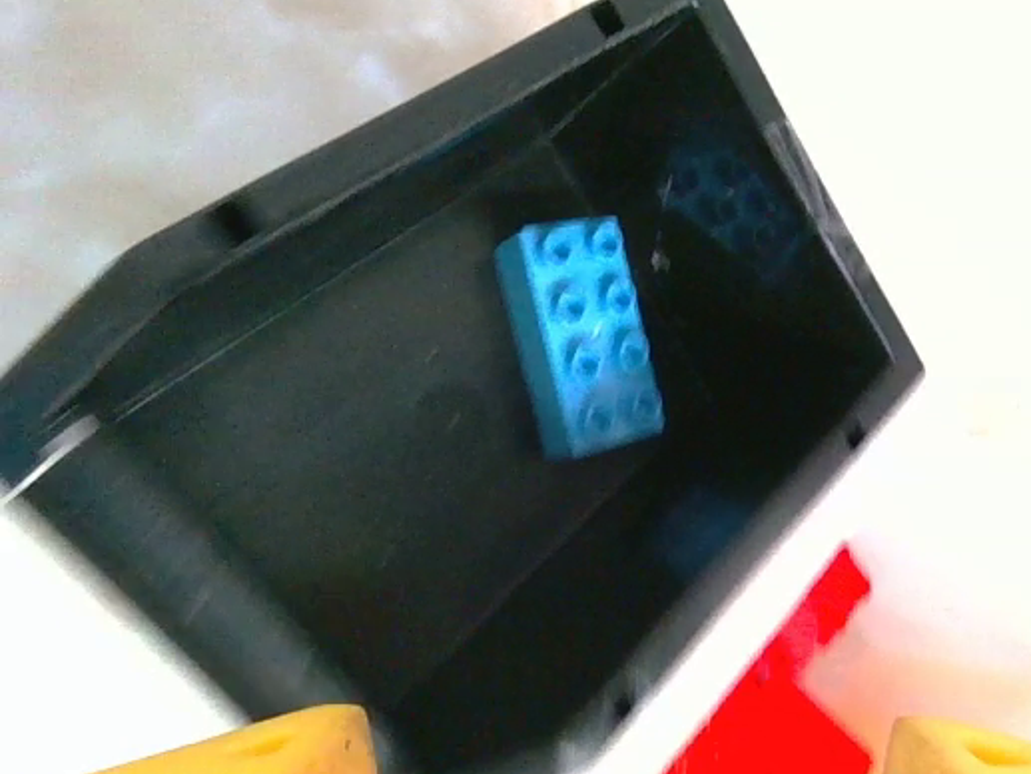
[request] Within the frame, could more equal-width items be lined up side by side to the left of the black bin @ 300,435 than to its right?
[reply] no
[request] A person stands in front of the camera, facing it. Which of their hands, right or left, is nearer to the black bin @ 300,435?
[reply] right
